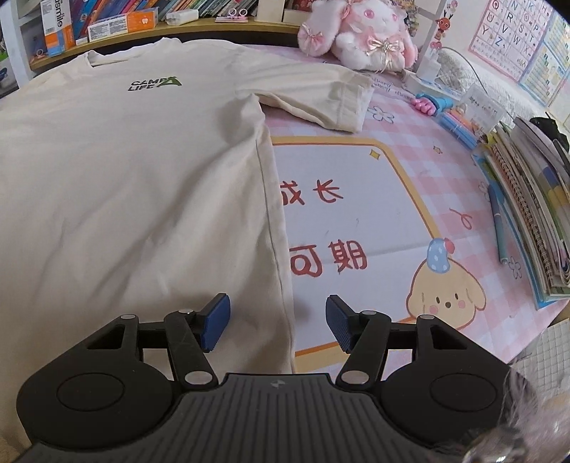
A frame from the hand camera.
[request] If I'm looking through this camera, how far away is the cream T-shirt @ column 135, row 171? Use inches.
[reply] 8.4 inches
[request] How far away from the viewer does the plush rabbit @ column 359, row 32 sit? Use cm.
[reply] 34.7 centimetres
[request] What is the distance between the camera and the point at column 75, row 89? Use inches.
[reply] 11.2 inches
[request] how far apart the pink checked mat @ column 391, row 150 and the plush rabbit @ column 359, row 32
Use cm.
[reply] 26.2 centimetres
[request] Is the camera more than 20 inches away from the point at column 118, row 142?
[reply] Nope
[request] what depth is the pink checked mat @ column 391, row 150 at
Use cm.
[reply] 28.5 centimetres
